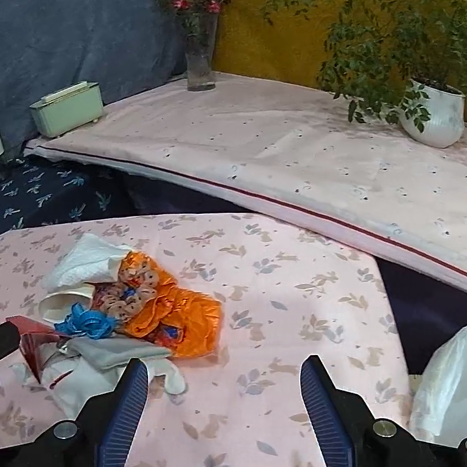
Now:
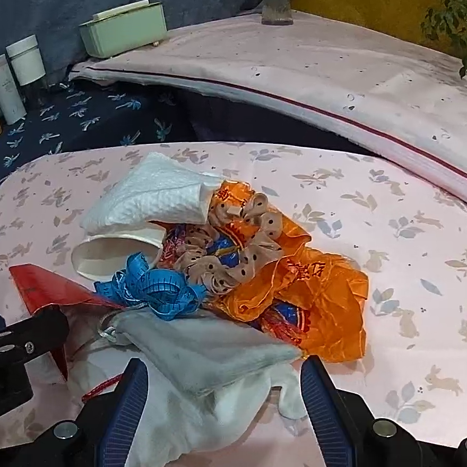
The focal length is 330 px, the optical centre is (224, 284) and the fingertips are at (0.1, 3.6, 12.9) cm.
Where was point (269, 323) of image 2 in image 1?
[159, 339]
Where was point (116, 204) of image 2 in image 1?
[63, 273]
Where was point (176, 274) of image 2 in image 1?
[99, 312]
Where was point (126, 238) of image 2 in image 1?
[71, 294]
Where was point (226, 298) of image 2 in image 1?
[128, 324]
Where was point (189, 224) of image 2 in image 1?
[107, 283]
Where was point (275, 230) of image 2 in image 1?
[153, 281]
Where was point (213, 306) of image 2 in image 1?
[122, 330]
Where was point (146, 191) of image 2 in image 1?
[80, 264]
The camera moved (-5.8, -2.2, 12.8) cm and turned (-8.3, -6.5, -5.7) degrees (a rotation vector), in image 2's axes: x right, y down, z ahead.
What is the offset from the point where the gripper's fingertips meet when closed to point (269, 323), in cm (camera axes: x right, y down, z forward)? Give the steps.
In image 1: (159, 339)
Lens distortion: small
Without the rotation = (159, 339) rotated by (8.3, 6.5, 5.7) degrees = (195, 286)
Shift in x = 195 - 269 = -74 px
Pixels from centre = 195 - 224 = -29 px
Depth = (focal length * move right - pixels from centre * move ahead) / shift = (330 * (-5.8) - (-29) * 12.8) / (-74) = (-1914 - (-371.2)) / (-74) = -1542.8 / (-74) = 20.8 cm
Right of the camera = (x - centre x) * depth / focal length = (269 - 224) * 20.8 / 330 = 2.8 cm
Down from the camera = (y - centre y) * depth / focal length = (323 - 284) * 20.8 / 330 = 2.5 cm
From the fingertips = (right, down, depth) - fingertips = (2.8, 2.5, 20.8) - (0.1, 3.6, 12.9) = (2.7, -1.1, 7.9) cm
If I closed now, would that point be between the fingertips? no
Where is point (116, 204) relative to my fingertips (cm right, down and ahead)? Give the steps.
In image 1: (63, 273)
Lens distortion: too large to triangulate
Depth by eye: about 19.1 cm
Right of the camera: about -6.6 cm
Down from the camera: about -4.9 cm
From the fingertips = (right, down, depth) - fingertips = (-6.6, -4.9, 19.1) - (0.1, 3.6, 12.9) = (-6.7, -8.5, 6.2) cm
If I closed now, would that point be between the fingertips? no
